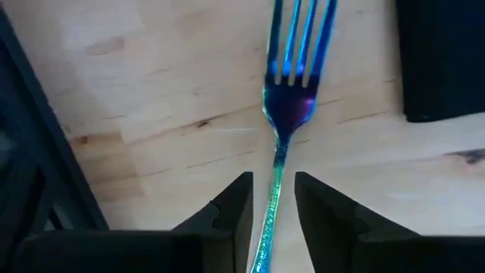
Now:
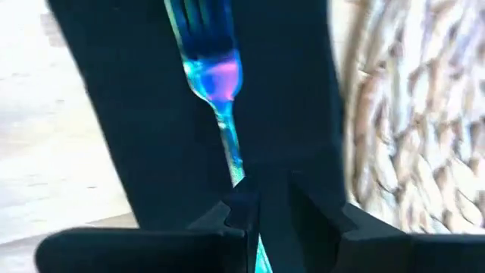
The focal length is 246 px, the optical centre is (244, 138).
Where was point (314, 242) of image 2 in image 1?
on the gripper
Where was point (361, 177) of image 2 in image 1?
out of view
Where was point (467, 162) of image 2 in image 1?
out of view
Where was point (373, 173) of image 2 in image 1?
out of view
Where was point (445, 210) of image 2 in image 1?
out of view
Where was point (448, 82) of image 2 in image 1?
out of view
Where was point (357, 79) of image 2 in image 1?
out of view
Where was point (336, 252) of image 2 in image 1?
on the gripper
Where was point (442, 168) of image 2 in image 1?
out of view
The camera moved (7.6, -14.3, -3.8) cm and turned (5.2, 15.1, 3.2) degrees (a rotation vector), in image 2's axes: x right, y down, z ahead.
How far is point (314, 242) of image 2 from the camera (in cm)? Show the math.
Match in image 1: it moves with the camera, so can't triangulate
Depth ≈ 6.3 cm
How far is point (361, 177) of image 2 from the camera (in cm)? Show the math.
Match in image 1: out of view, so can't triangulate
Depth ≈ 14.4 cm
